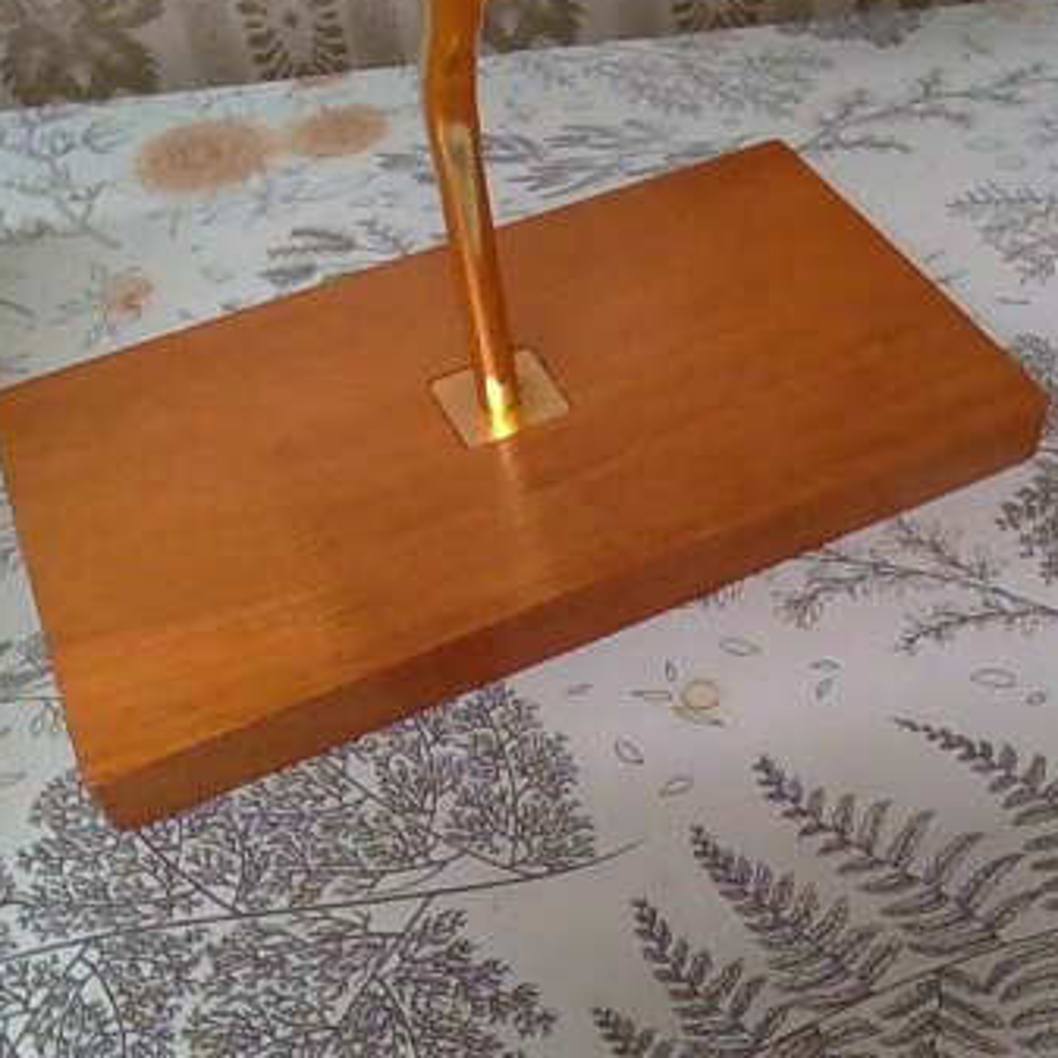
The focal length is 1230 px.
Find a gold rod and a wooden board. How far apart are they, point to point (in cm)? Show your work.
Gold rod: pixel (469, 233), depth ~ 23.5 cm
Wooden board: pixel (274, 557), depth ~ 24.8 cm
Offset across the image ~ 7.4 cm
Depth offset = 24.8 - 23.5 = 1.3 cm
Total distance = sqrt(offset across the image**2 + depth offset**2) = sqrt(7.4**2 + 1.3**2) = 7.5 cm
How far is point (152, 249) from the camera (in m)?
0.340
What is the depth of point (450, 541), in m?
0.249
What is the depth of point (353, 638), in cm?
23.6
